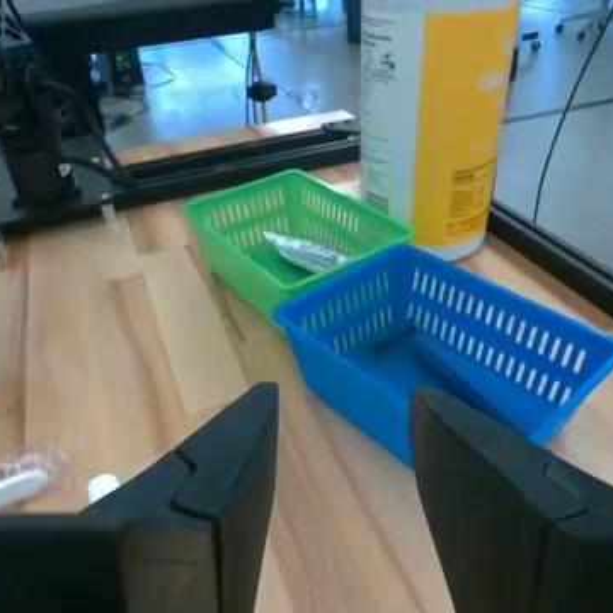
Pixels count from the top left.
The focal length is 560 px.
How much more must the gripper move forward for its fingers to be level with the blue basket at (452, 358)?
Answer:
0.224 meters
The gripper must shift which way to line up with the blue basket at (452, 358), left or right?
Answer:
Right
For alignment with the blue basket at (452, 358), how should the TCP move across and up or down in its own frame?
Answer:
0.085 meters to the right, then 0.097 meters down
